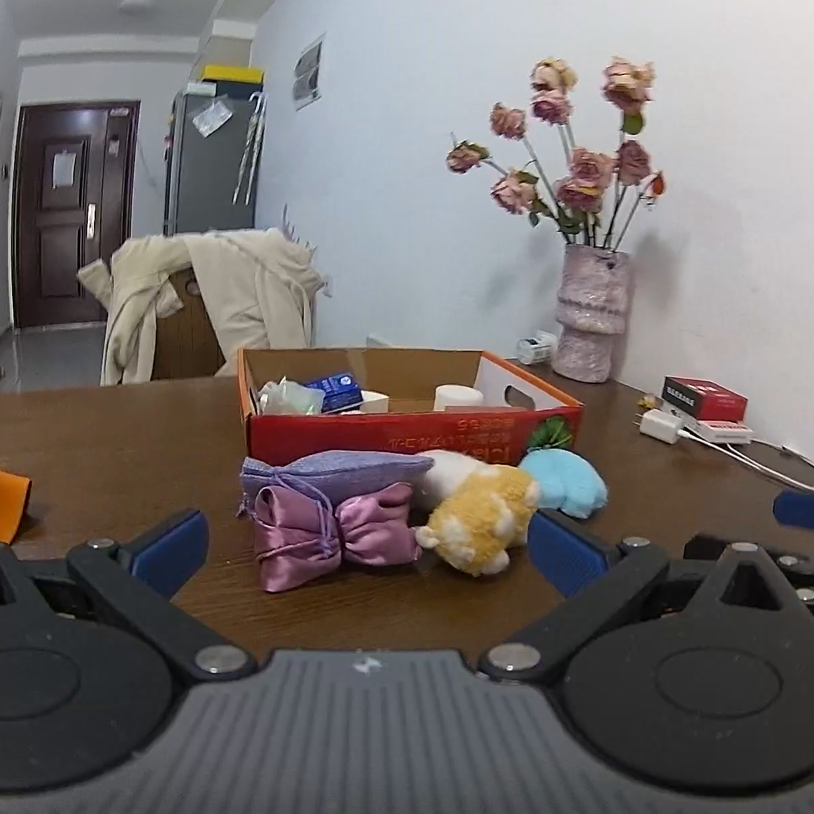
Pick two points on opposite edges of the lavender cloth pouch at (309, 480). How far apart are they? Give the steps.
Actual size ≈ 12.7 cm
Opposite edges: (242, 484), (423, 474)
Size in pixels = √((423 − 242)² + (484 − 474)²) = 181 px
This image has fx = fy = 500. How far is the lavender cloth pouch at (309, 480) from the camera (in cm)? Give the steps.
Depth = focal length × actual size ÷ size in pixels = 500 × 12.7 ÷ 181 = 35.1 cm
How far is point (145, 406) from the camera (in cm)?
56.4
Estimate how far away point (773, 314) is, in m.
0.578
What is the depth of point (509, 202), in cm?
75.4
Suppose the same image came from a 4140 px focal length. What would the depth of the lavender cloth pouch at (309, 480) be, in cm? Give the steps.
Depth = focal length × actual size ÷ size in pixels = 4140 × 12.7 ÷ 181 = 290.5 cm
